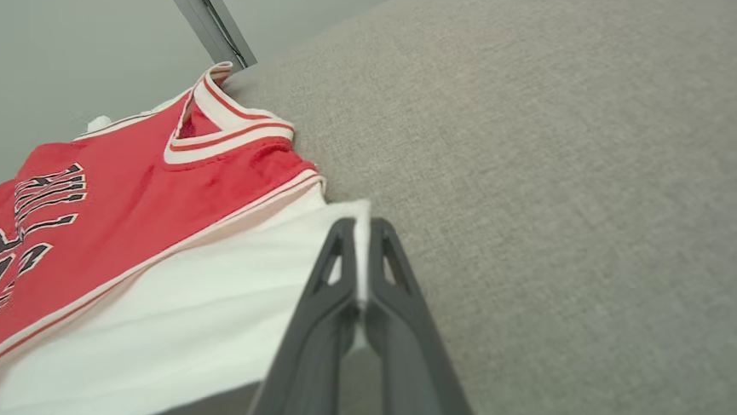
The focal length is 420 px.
the surface at (713, 170) distance from viewpoint: 14.8 cm.
the surface at (680, 96) minus the surface at (645, 360) depth: 6.0 cm.
viewer distance to the surface at (465, 146): 19.7 cm.
estimated depth of the surface at (377, 117): 24.0 cm.
Euclidean the surface at (713, 170)–the surface at (645, 360): 7.9 cm.
